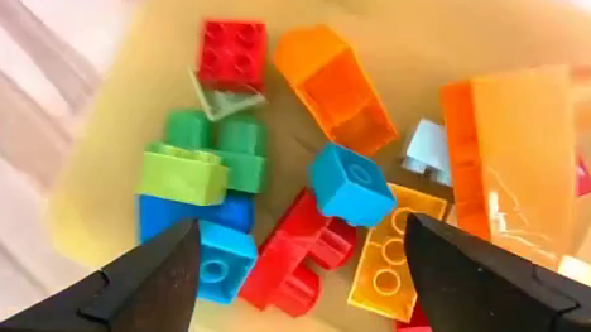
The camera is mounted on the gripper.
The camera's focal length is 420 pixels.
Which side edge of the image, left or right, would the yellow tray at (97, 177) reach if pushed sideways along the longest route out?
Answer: right
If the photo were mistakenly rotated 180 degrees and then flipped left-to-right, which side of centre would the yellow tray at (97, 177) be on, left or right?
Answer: left
